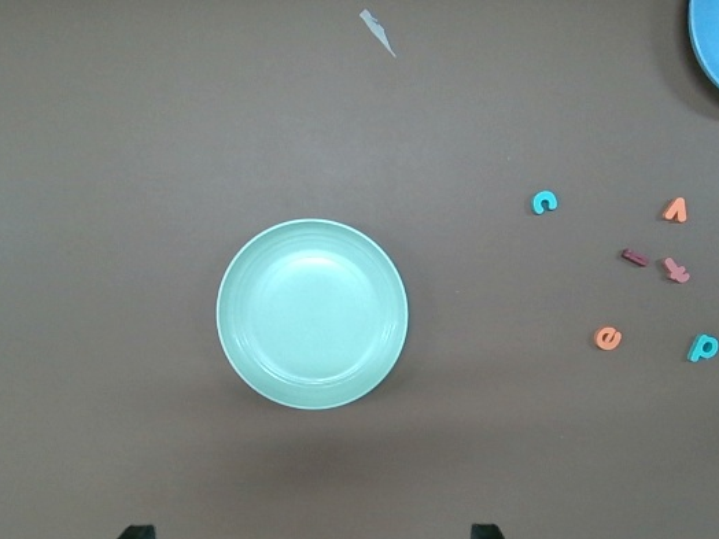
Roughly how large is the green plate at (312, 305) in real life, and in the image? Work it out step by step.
Physical span: about 19.5 cm
Opposite edges: (217, 314), (406, 314)
Span in pixels = 406 - 217 = 189 px
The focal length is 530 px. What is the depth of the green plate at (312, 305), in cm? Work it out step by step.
Depth = focal length * physical span / span in pixels = 530 * 19.5 / 189 = 54.7 cm
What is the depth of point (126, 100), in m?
0.539
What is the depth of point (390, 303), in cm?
55.7
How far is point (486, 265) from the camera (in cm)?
56.7
